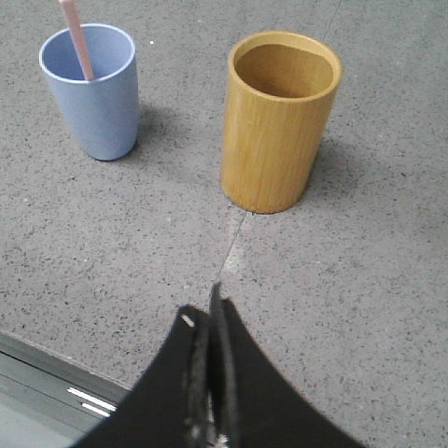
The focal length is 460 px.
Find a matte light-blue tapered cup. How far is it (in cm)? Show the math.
Location: (99, 107)
Endpoints: (54, 95), (138, 89)
Apparent size = √((138 - 54)² + (95 - 89)²) = 84 px
Physical size ≈ 7.0 cm
Depth = focal length · physical size / apparent size = 460 · 7.0 / 84 = 38.3 cm
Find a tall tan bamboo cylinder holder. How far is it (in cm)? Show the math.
Location: (286, 75)
Endpoints: (240, 205), (295, 34)
Apparent size = √((295 - 240)² + (205 - 34)²) = 180 px
Physical size ≈ 14.7 cm
Depth = focal length · physical size / apparent size = 460 · 14.7 / 180 = 37.6 cm
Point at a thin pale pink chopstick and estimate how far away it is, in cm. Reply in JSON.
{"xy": [72, 16], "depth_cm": 27.0}
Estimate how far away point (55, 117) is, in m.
0.488
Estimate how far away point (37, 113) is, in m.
0.492
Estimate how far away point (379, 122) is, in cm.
48.4
